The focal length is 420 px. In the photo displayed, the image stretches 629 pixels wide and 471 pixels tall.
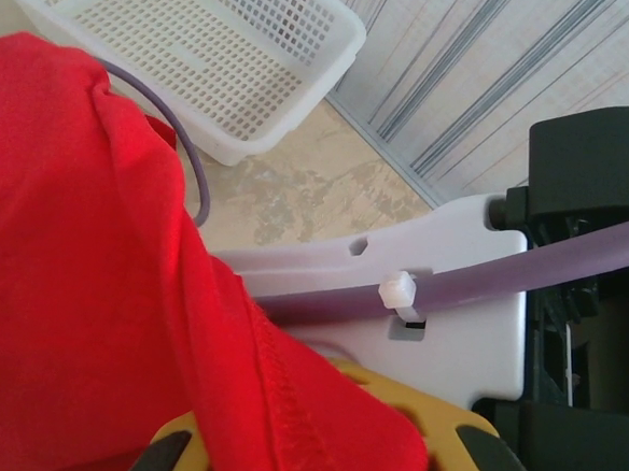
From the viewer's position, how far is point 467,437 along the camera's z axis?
61 mm

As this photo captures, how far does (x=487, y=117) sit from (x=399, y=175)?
0.438 feet

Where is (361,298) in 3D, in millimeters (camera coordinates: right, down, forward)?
(11, 15, 98)

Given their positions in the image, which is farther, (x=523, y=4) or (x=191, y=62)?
(x=191, y=62)

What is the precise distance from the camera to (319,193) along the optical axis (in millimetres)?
525

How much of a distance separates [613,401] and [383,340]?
0.070 metres

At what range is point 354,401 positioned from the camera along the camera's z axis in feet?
0.236

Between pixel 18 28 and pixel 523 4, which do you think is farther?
pixel 18 28

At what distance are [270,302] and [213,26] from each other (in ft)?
1.816

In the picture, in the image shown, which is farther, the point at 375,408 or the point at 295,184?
the point at 295,184

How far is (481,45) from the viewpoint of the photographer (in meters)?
0.467

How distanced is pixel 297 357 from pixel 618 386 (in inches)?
3.62

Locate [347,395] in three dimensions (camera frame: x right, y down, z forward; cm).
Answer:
(0.6, 2.8, 7.4)

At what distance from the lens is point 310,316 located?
4.18 inches

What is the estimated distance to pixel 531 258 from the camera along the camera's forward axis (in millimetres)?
79

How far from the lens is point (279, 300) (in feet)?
0.369

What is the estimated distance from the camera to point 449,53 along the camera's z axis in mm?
497
